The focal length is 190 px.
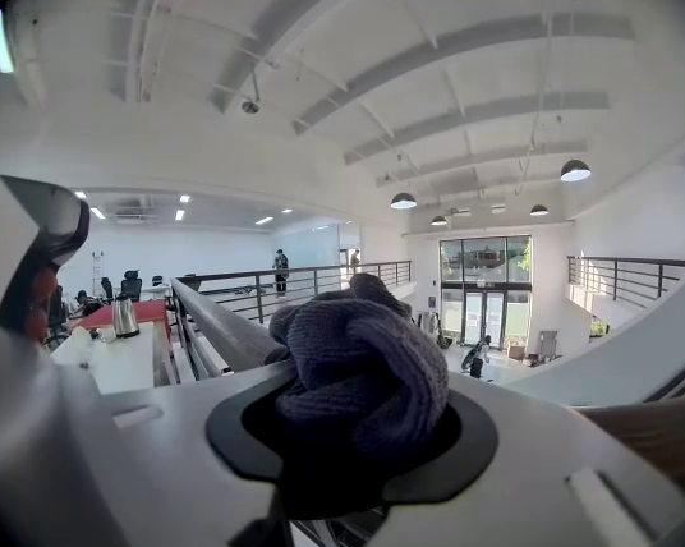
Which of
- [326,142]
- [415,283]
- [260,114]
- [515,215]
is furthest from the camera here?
[415,283]

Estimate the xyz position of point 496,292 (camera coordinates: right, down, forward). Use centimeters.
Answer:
(434.9, 53.8, 454.9)

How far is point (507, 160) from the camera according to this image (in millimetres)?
2463

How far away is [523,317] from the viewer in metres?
4.028

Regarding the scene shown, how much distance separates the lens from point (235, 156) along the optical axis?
2.122 m

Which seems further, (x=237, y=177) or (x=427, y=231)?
(x=427, y=231)

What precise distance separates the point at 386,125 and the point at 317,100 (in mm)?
1103

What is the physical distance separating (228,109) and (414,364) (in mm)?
2922

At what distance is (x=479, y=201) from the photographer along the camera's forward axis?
4.194 metres

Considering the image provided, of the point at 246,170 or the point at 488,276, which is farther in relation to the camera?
the point at 488,276

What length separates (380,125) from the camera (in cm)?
246.8

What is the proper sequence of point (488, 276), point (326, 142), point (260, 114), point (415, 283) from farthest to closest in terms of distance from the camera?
point (415, 283) > point (488, 276) > point (326, 142) > point (260, 114)

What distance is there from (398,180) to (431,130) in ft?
5.203

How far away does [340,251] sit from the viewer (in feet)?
16.445

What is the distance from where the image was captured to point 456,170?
3401 mm

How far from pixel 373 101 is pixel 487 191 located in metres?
3.606

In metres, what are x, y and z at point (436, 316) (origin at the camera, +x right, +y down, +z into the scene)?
(2.872, 1.327, 5.483)

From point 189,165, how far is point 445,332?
705.5 centimetres

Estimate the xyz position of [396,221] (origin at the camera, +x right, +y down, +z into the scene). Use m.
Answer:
(1.511, -1.456, 5.186)

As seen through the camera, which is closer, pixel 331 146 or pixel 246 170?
pixel 246 170

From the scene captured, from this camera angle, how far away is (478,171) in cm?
322.6

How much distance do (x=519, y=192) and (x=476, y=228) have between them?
1.445 meters

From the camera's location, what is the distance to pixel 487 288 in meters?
4.713
